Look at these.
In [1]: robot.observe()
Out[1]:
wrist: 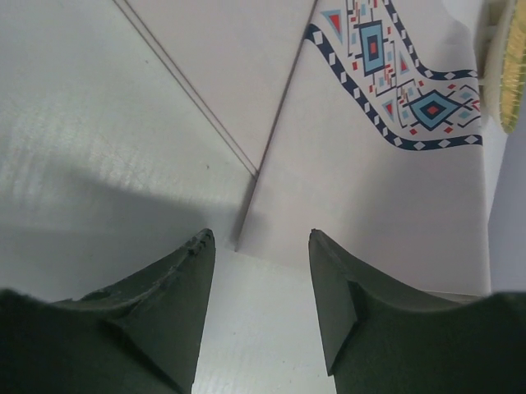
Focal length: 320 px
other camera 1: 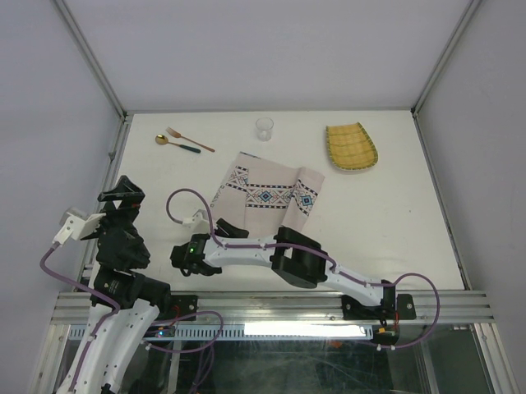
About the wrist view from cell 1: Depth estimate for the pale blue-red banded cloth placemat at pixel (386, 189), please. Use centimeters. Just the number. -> 25.9
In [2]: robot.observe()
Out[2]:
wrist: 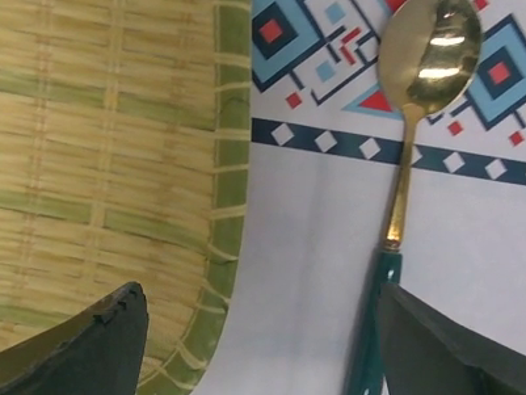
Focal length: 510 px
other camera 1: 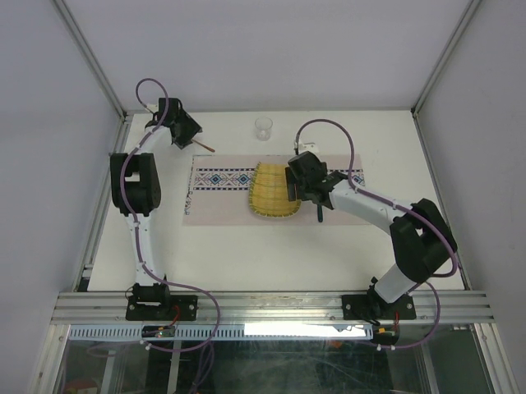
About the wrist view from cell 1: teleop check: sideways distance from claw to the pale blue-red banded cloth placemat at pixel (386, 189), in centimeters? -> right by 10.1
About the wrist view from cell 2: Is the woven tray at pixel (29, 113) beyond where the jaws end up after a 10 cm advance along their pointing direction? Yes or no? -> No
